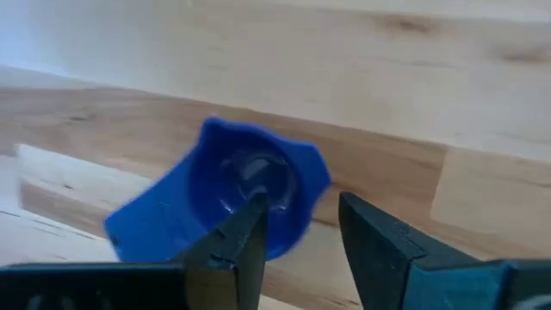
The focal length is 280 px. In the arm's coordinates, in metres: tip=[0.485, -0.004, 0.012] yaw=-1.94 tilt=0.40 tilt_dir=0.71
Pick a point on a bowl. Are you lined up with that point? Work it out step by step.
Bowl: pixel (249, 176)
Going straight down, the gripper lands at: (307, 203)
Error right in the picture: about -0.028 m
Error up in the picture: about 0.006 m
Picture right, in the arm's axes = (cos(yaw), sin(yaw)) = (cos(-1.94), sin(-1.94)) = (-0.361, -0.933)
Picture up, in the arm's axes = (-sin(yaw), cos(yaw)) = (0.933, -0.361)
Move = error right * picture right + error up * picture up = -0.028 * (-0.361, -0.933) + 0.006 * (0.933, -0.361) = (0.016, 0.024) m
Target = tip + move = (0.485, -0.004) + (0.016, 0.024) = (0.501, 0.020) m
Distance to move = sqrt(0.016^2 + 0.024^2) = 0.029 m
Lined up (within 0.02 m)? 0.029 >= 0.02, so no
